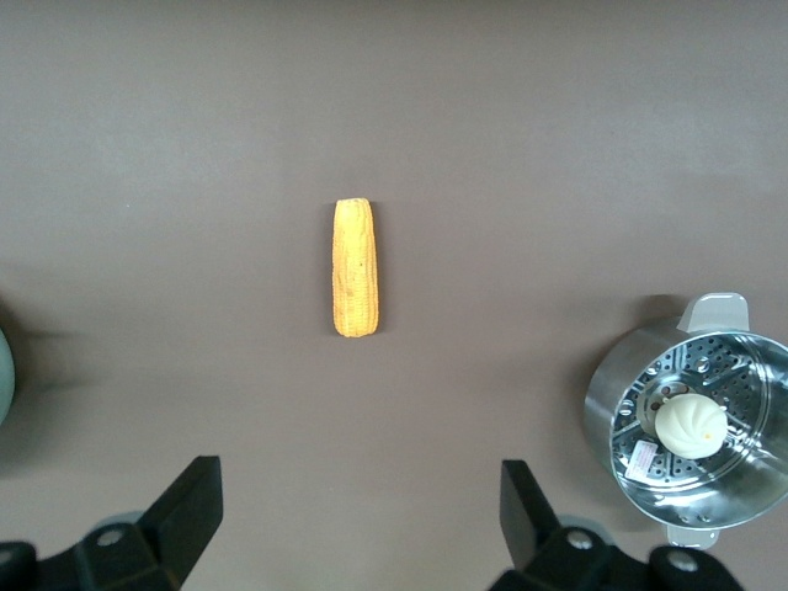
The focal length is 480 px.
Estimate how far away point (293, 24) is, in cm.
51.3
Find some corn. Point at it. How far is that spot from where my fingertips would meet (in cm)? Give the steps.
Where the fingertips would meet: at (365, 470), depth ≈ 16.4 cm
Corn: at (353, 277), depth ≈ 52.1 cm
Forward = object depth − fingertip depth = 52.1 − 16.4 = 35.7 cm
Right of the fingertips ≈ -3.6 cm
Down from the fingertips ≈ -8.1 cm
Straight-line distance = √(forward² + right² + down²) = √(35.7² + (-3.6)² + (-8.1)²) = 36.8 cm
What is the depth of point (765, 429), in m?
0.56
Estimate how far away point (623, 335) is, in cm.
58.1
